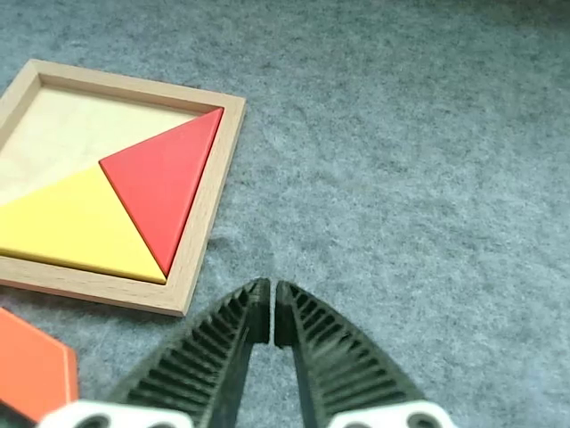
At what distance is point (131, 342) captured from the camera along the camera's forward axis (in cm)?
16.2

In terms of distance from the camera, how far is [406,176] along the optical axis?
215mm

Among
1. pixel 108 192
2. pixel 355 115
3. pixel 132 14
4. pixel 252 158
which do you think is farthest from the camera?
pixel 132 14

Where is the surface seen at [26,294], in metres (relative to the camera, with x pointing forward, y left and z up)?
(0.167, 0.112, -0.033)

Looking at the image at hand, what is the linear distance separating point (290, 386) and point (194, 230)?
0.253 ft

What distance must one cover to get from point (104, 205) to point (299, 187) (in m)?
0.09

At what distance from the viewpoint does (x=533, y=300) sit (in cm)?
18.6

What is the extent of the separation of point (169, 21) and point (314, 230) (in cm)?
17.3

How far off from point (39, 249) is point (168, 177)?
0.06 meters

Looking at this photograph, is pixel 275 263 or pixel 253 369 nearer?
pixel 253 369

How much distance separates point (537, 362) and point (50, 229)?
21.5cm

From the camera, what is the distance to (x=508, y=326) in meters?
0.18

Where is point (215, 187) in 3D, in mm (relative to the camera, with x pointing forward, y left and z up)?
(191, 39, 13)

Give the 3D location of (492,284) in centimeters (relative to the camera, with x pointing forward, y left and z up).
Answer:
(18.9, -9.2, -3.3)

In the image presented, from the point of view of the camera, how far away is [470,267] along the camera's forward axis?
0.632 feet

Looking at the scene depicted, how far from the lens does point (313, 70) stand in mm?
250

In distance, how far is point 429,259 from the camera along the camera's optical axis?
7.58 inches

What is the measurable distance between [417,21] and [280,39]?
10.0 centimetres

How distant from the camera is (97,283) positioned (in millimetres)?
164

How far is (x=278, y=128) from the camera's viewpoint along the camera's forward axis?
22.4cm

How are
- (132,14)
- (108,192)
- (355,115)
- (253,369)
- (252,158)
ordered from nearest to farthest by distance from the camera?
1. (253,369)
2. (108,192)
3. (252,158)
4. (355,115)
5. (132,14)

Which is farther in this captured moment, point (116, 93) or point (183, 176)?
point (116, 93)

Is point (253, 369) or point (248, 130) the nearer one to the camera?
point (253, 369)
